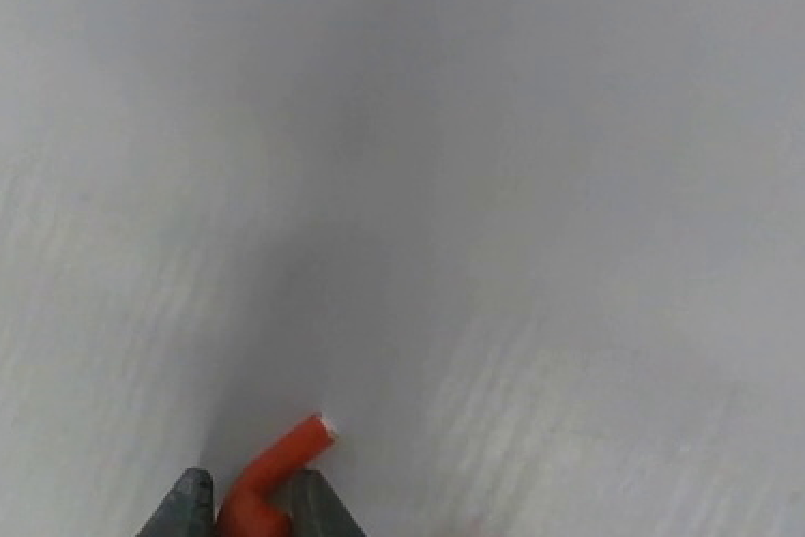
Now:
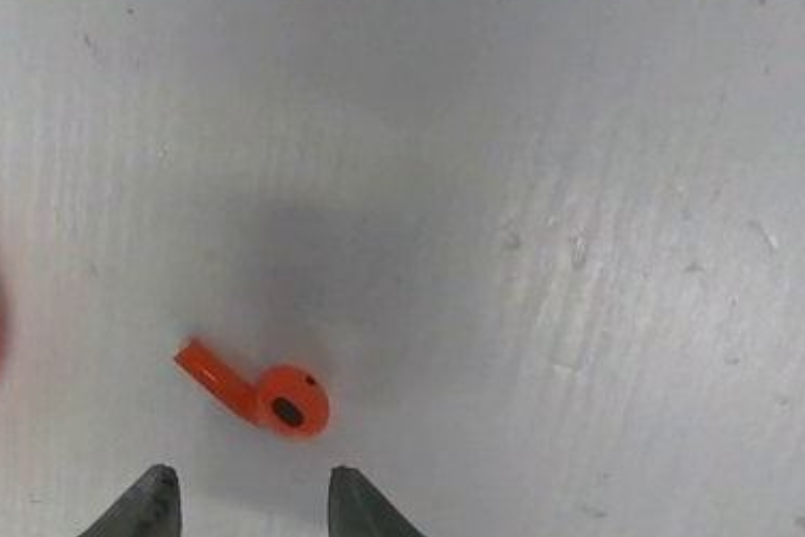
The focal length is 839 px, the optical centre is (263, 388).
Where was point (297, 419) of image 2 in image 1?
moved
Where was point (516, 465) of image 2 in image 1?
out of view
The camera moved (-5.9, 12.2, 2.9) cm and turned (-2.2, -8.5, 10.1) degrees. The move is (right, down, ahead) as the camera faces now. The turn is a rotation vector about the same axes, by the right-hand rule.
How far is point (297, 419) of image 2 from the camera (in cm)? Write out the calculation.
Same point in image 1: it moved, so can't triangulate
Depth ≈ 16.1 cm
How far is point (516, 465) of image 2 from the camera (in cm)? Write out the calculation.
Same point in image 1: out of view, so can't triangulate
Depth ≈ 16.2 cm
